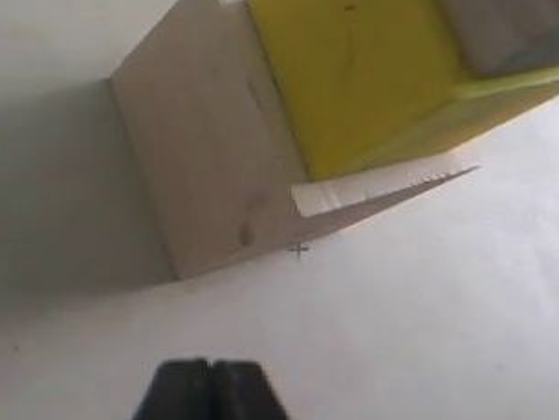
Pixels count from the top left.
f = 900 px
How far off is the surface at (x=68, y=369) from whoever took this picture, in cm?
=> 28.8 centimetres
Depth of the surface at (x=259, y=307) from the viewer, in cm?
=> 33.4 centimetres
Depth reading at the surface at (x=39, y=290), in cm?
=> 29.0 centimetres
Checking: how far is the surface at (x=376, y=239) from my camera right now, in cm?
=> 37.3 centimetres
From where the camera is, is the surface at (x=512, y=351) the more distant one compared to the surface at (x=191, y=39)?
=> Yes
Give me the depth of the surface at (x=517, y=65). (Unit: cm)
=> 21.8 centimetres
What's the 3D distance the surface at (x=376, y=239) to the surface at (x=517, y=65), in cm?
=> 16.2 centimetres
